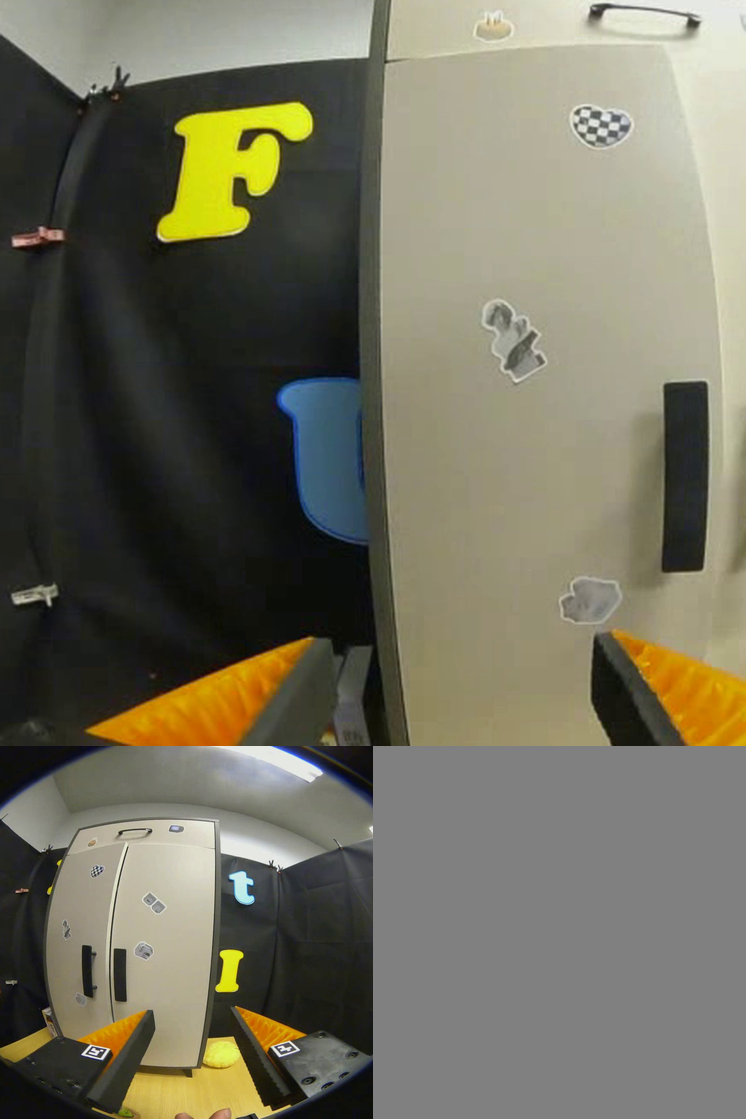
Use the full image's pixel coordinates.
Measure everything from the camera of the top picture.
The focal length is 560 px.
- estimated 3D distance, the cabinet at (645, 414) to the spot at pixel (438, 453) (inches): 6.1
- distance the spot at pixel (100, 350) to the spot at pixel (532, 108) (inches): 32.6
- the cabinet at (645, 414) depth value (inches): 13.6
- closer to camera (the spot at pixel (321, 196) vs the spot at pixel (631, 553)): spot at pixel (631, 553)
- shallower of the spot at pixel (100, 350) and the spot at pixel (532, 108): spot at pixel (532, 108)
